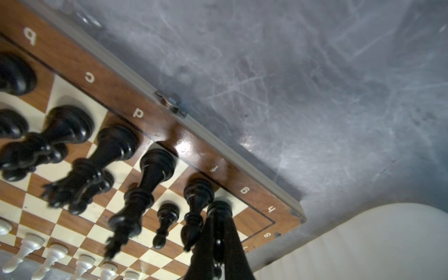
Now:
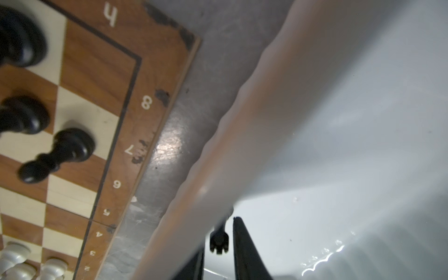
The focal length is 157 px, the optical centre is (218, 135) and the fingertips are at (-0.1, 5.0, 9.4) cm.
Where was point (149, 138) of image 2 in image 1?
[259, 246]
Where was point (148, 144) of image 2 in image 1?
[256, 247]
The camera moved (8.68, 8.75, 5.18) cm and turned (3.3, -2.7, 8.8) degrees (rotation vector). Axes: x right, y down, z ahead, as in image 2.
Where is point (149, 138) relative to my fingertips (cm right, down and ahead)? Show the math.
In image 1: (259, 246)
Lens distortion: small
Without the rotation = (259, 246) rotated by (-3.3, 2.7, -8.8) degrees = (287, 253)
Disparity in x = 287 − 149 = 138 px
Pixels from centre = 287 − 218 = 69 px
Depth = (focal length × move right − pixels from centre × move ahead) ÷ disparity = (157 × 8.68 − 69 × 5.18) ÷ 138 = (1362.76 − 357.42) ÷ 138 = 1005.34 ÷ 138 = 7.3 cm
Right of the camera = (x − centre x) × depth ÷ focal length = (149 − 218) × 7.3 ÷ 157 = -3.2 cm
Down from the camera = (y − centre y) × depth ÷ focal length = (138 − 135) × 7.3 ÷ 157 = 0.1 cm
From the fingertips = (right, down, depth) − fingertips = (-3.2, 0.1, 7.3) − (-0.1, 5.0, 9.4) = (-3.1, -4.9, -2.1) cm
Would closing now pinch that exact spot? no
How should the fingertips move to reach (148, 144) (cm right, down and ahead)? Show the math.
In image 1: (256, 247)
Lens distortion: small
Without the rotation = (256, 247) rotated by (-3.3, 2.7, -8.8) degrees = (284, 255)
Disparity in x = 284 − 148 = 136 px
Pixels from centre = 284 − 218 = 66 px
Depth = (focal length × move right − pixels from centre × move ahead) ÷ disparity = (157 × 8.68 − 66 × 5.18) ÷ 136 = (1362.76 − 341.88) ÷ 136 = 1020.88 ÷ 136 = 7.5 cm
Right of the camera = (x − centre x) × depth ÷ focal length = (148 − 218) × 7.5 ÷ 157 = -3.3 cm
Down from the camera = (y − centre y) × depth ÷ focal length = (144 − 135) × 7.5 ÷ 157 = 0.4 cm
From the fingertips = (right, down, depth) − fingertips = (-3.3, 0.4, 7.5) − (-0.1, 5.0, 9.4) = (-3.2, -4.6, -1.9) cm
Would closing now pinch that exact spot? no
